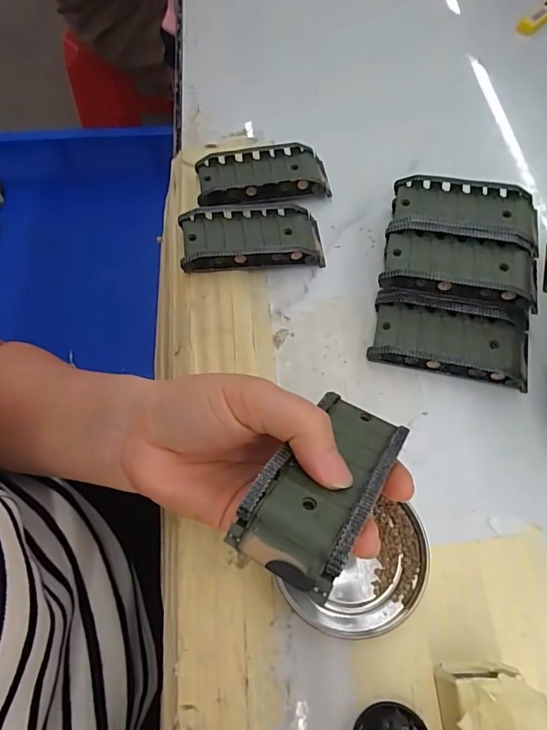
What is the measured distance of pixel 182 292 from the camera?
0.328 meters

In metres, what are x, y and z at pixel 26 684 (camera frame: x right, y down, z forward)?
(-0.111, 0.143, 0.217)

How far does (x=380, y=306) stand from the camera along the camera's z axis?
0.315m

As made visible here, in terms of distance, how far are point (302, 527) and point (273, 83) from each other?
74.6 cm

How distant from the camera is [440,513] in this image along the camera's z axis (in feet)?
0.871

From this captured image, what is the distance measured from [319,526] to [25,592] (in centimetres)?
14.1

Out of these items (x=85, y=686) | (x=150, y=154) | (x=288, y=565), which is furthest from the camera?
(x=150, y=154)

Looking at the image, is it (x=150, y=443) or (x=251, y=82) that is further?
(x=251, y=82)

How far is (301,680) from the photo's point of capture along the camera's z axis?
23.3 centimetres

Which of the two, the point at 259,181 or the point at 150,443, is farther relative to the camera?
the point at 259,181

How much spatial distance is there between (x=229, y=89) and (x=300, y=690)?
808 millimetres

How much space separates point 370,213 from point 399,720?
309mm

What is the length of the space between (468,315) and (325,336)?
0.298 ft

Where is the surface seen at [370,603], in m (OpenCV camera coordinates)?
(0.049, 0.122, 0.246)

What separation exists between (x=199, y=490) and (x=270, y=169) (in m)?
0.249

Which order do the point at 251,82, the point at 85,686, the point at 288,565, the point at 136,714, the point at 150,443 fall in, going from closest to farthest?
the point at 288,565 → the point at 150,443 → the point at 85,686 → the point at 136,714 → the point at 251,82

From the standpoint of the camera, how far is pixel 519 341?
30.3 cm

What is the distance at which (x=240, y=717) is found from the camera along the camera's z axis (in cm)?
22.6

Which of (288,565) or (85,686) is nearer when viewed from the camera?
(288,565)

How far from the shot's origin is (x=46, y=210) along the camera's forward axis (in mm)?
713

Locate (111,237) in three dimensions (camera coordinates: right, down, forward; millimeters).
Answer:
(-250, -197, 746)

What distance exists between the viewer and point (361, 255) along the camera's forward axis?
34.6 centimetres

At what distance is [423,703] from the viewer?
227 mm
